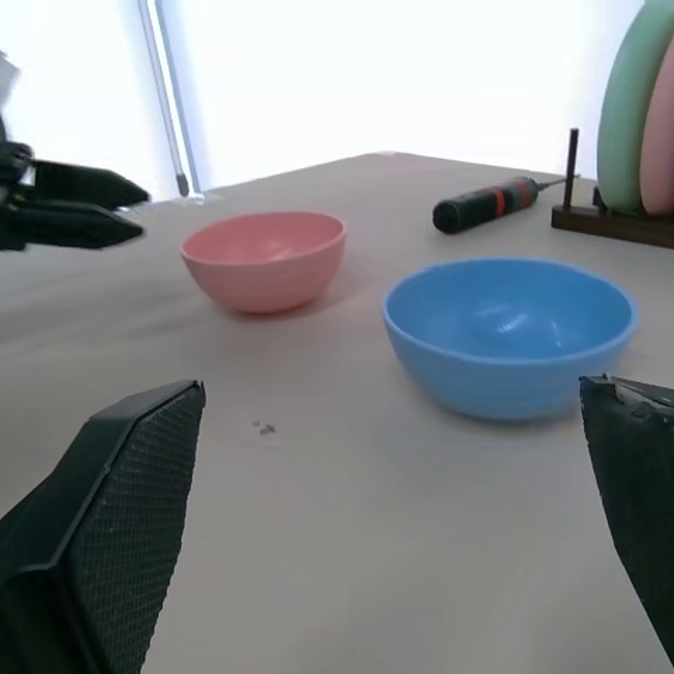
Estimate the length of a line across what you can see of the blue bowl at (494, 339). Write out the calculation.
Physical size ~ 10.8 cm
Endpoints: (389, 339), (629, 339)
Apparent size = 629 - 389 = 240 px
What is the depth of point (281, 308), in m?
0.412
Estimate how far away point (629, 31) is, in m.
0.450
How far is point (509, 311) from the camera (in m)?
0.346
